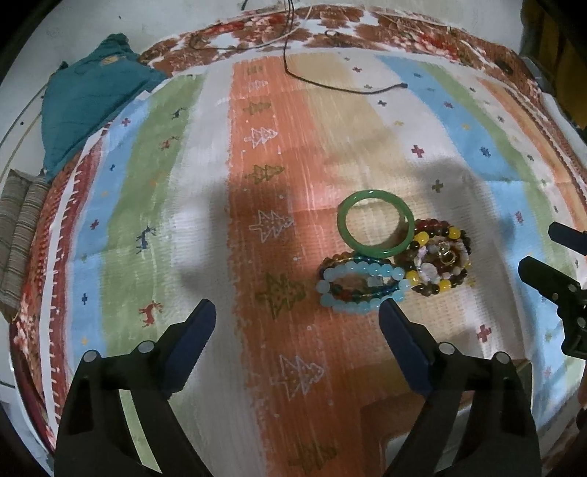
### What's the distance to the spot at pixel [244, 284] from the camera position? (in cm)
~18.7 centimetres

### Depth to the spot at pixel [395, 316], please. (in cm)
~9.2 centimetres

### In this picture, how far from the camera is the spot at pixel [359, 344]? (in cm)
~16.5 centimetres

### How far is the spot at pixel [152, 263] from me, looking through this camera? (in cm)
~19.9 centimetres

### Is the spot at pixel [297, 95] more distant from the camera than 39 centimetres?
nope

